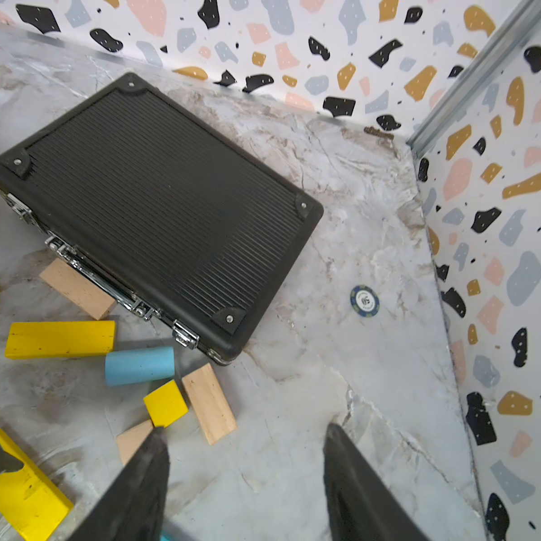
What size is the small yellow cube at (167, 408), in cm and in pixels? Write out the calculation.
Physical size ≈ 3.0 cm
Edge pixels: (156, 389), (174, 421)
Size in pixels = sqrt((174 - 156)^2 + (421 - 389)^2) = 37 px
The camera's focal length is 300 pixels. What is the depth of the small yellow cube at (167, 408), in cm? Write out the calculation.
Depth = focal length * physical size / size in pixels = 300 * 3.0 / 37 = 24.3 cm
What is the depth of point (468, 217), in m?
0.459
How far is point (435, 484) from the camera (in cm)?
32.1
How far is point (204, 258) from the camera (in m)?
0.298
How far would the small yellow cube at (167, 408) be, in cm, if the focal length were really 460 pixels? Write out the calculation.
Depth = focal length * physical size / size in pixels = 460 * 3.0 / 37 = 37.3 cm
